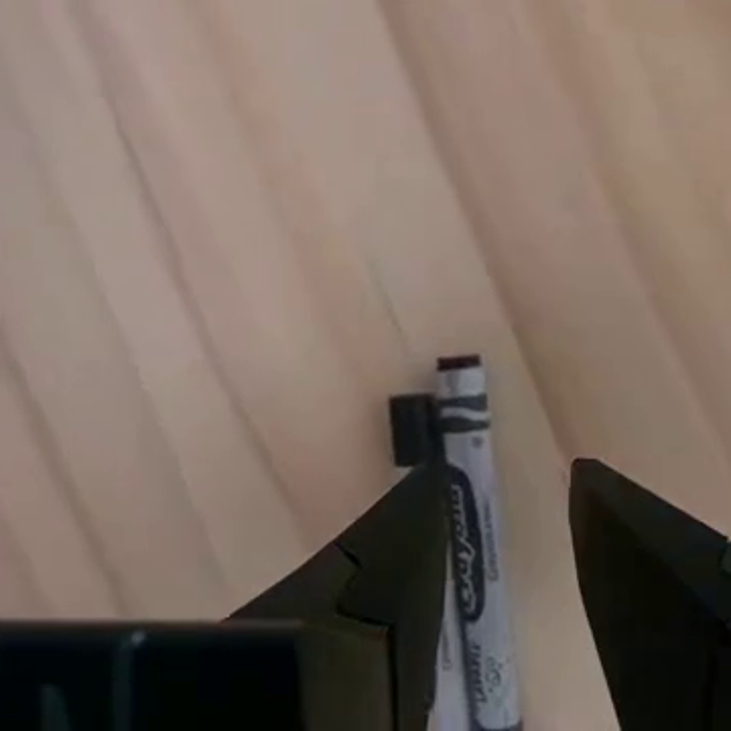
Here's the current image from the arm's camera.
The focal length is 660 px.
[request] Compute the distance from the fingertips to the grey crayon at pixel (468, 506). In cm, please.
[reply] 1.7 centimetres
